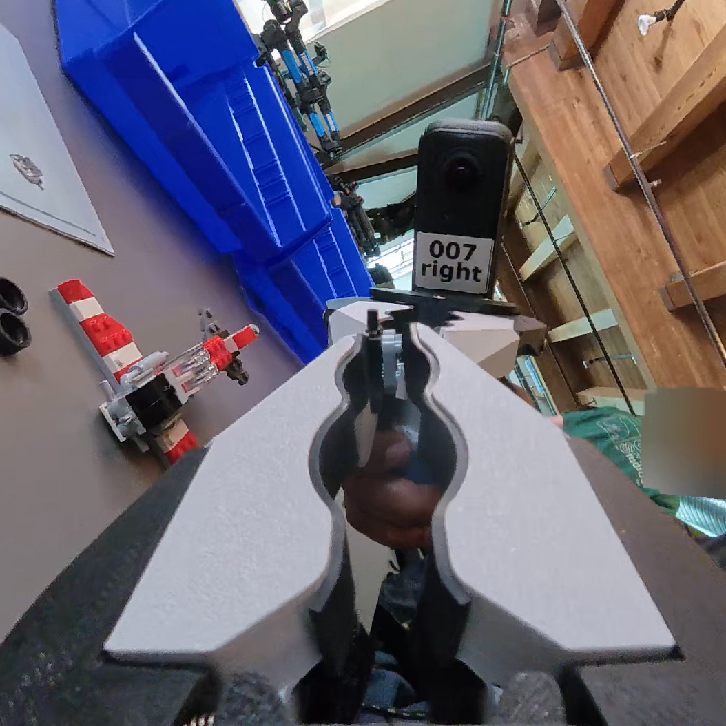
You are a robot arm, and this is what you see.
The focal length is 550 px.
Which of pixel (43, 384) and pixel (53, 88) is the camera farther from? pixel (53, 88)
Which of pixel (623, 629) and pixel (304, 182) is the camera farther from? pixel (304, 182)
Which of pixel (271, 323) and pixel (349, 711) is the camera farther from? pixel (271, 323)
